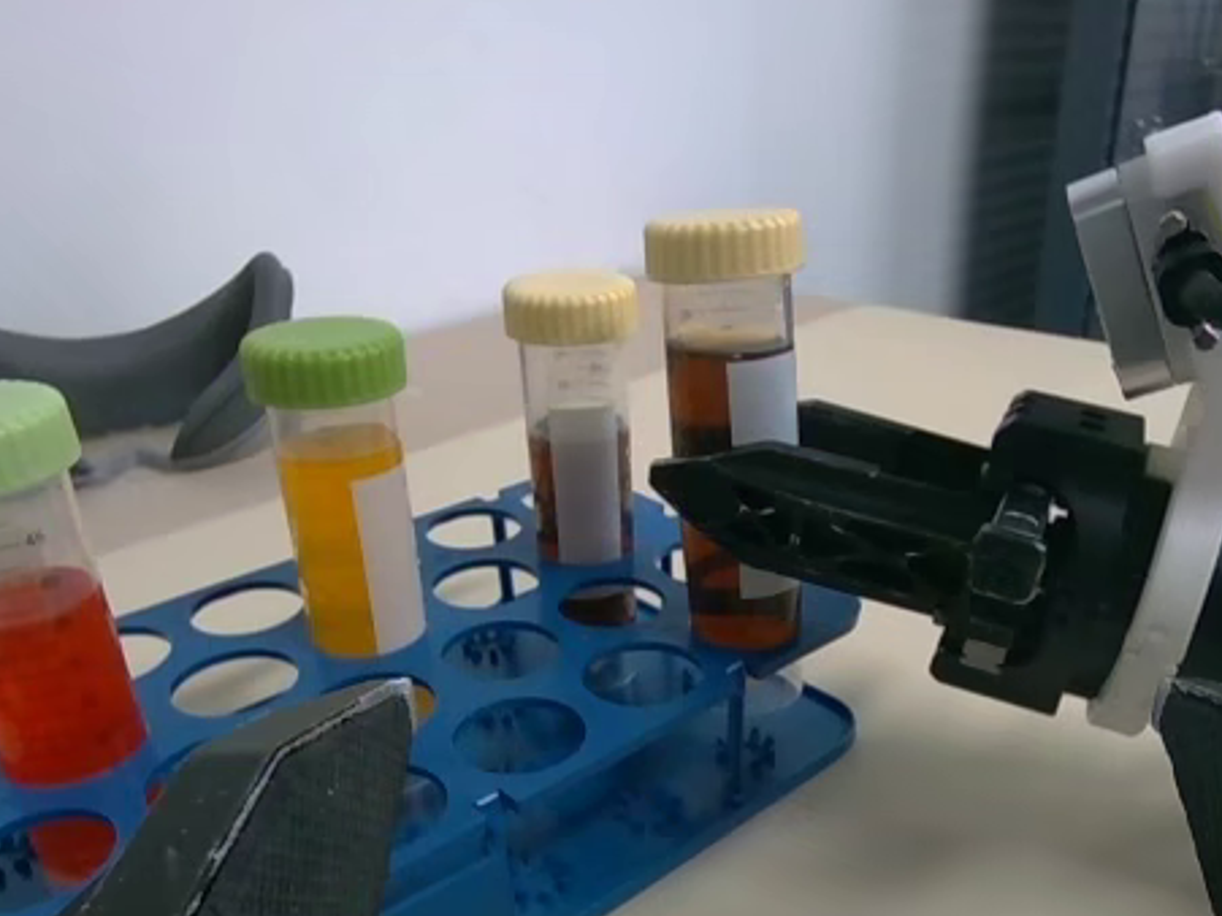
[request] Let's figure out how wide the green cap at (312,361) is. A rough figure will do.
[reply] 0.03 metres
